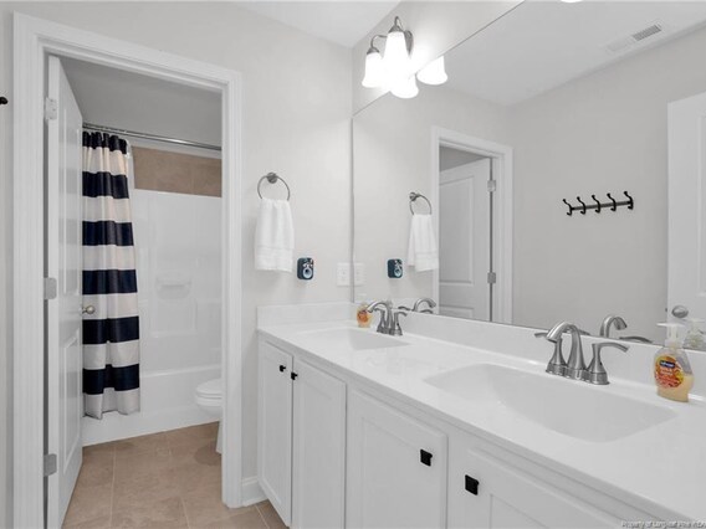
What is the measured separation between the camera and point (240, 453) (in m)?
1.87

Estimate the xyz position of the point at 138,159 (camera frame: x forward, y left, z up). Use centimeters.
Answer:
(302, 164, 80)

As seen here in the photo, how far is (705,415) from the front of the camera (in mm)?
798

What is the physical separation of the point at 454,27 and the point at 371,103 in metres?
0.57

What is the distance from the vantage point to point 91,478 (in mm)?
2086

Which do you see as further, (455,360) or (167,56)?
(167,56)

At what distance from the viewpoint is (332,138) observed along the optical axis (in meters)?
2.16

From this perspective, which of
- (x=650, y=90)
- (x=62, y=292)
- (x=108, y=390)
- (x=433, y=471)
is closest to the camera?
(x=433, y=471)

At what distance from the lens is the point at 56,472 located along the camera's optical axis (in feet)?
5.23

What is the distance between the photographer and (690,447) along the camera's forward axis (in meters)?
0.66

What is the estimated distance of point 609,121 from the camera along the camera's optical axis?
42.8 inches

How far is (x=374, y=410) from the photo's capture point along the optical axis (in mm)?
1044

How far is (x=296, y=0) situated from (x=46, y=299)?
1696mm

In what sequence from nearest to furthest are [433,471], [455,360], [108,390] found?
[433,471]
[455,360]
[108,390]

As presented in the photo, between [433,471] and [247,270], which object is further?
[247,270]

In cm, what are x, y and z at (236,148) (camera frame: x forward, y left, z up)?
(186, 55, 55)

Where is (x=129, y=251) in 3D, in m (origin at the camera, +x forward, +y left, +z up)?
(2.67, 1.51, 0.09)

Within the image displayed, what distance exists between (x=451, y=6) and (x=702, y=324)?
1.45 metres

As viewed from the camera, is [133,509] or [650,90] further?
[133,509]

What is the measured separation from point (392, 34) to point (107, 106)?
6.39 ft

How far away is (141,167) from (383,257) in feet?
7.14

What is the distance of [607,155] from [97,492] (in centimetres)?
259

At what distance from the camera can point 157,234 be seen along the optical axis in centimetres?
295
